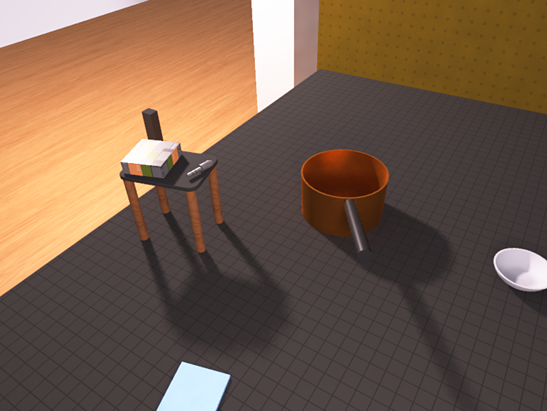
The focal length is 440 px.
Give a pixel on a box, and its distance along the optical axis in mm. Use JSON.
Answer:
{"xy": [152, 158], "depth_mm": 765}

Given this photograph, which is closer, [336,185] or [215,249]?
[215,249]

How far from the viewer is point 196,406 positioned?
1.939ft

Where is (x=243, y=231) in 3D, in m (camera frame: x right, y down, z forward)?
(-0.060, 0.052, 0.872)

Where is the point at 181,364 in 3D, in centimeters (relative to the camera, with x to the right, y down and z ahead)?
(-13.4, 23.1, 64.2)

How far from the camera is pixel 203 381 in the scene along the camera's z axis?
62.0 centimetres

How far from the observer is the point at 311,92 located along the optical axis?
1.38 meters

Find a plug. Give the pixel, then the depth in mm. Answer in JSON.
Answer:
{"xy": [201, 168], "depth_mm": 767}

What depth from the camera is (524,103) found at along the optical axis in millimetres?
1236

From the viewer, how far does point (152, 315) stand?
2.356ft

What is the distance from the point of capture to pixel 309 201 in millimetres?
846

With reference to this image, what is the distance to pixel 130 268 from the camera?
2.631 feet

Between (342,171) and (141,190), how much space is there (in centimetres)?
161.4

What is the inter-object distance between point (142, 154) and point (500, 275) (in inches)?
25.39

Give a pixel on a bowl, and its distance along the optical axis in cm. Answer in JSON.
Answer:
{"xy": [522, 269], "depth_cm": 76.7}

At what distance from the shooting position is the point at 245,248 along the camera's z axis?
0.83 metres

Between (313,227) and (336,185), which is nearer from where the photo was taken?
(313,227)

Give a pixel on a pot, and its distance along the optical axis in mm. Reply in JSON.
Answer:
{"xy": [344, 182], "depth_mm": 969}

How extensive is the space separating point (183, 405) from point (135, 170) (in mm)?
389

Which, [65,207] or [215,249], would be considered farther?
[65,207]

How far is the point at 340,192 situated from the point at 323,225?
5.30 inches
